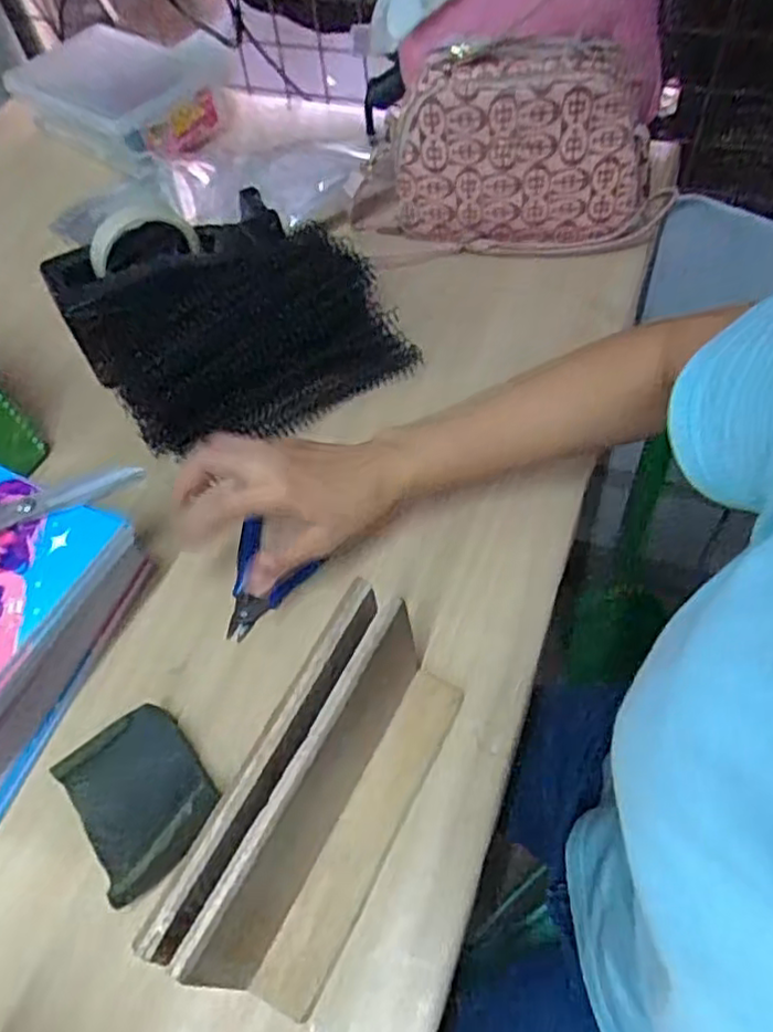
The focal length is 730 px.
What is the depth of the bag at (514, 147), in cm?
66.3
